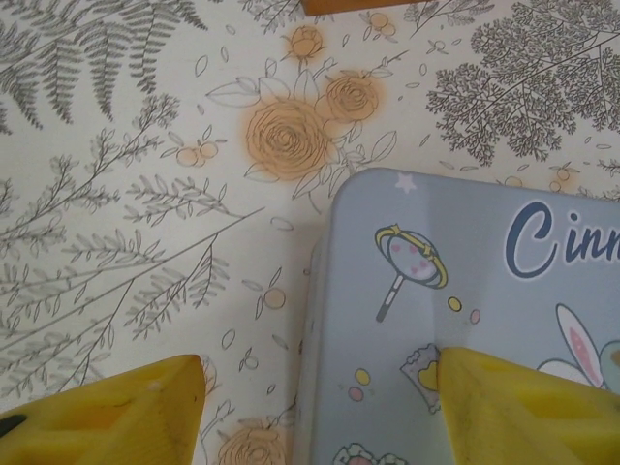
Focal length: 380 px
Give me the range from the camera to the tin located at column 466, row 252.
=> Roughly 0.104 metres
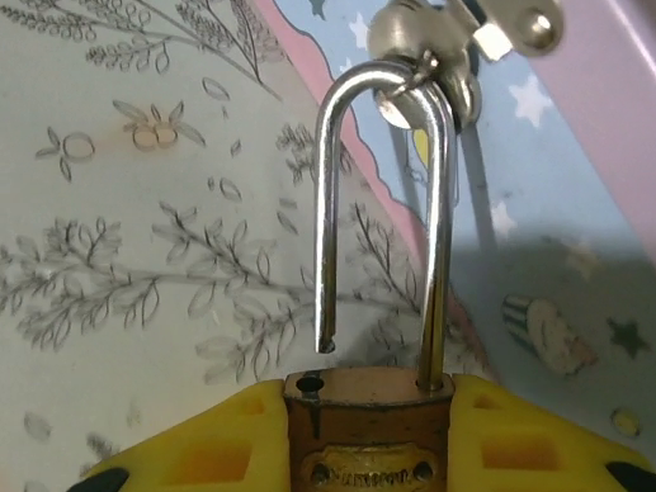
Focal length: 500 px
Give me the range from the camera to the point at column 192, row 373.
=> Roughly 0.099 metres
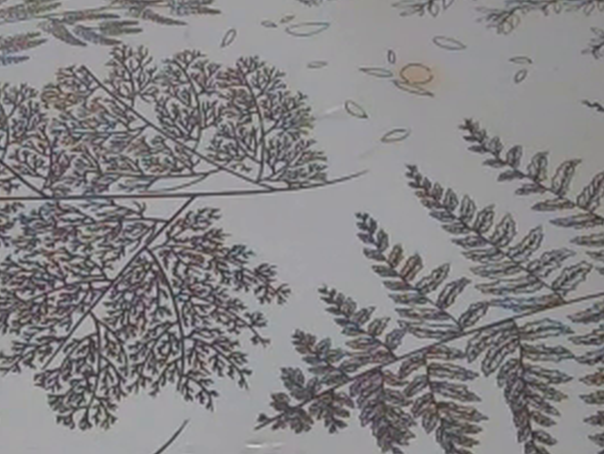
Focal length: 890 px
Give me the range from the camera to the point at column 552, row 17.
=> Roughly 0.240 metres
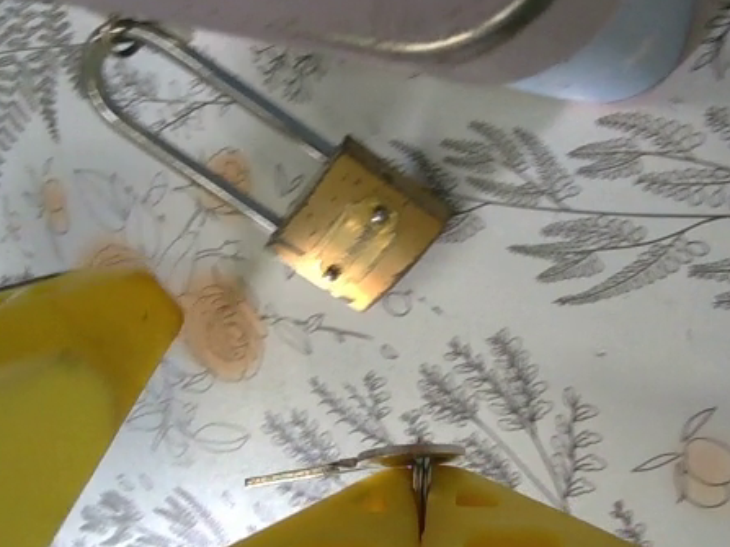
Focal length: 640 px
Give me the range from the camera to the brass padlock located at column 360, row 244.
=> Roughly 0.126 metres
